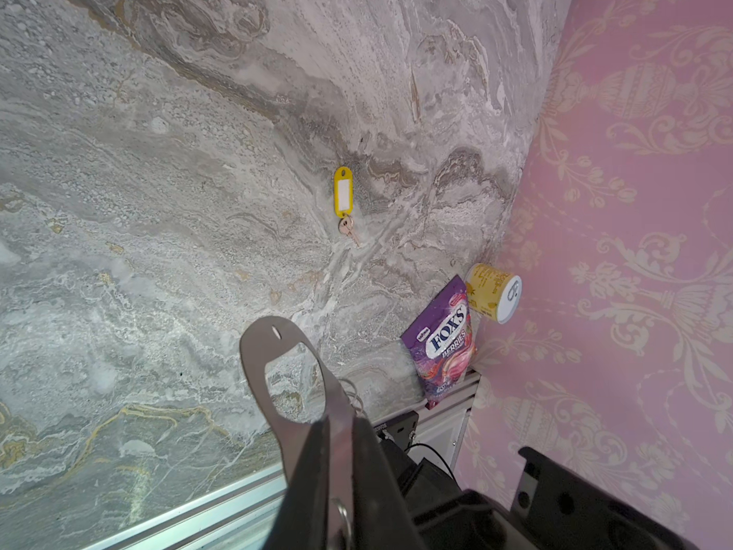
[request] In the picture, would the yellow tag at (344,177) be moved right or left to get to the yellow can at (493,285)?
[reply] right
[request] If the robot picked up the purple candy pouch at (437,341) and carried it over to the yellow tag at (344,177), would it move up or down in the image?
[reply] up
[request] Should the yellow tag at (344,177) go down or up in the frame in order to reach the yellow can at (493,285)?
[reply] down
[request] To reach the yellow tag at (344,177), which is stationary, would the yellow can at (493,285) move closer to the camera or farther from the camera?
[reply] closer
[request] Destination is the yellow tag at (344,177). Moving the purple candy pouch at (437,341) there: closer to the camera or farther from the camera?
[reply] closer
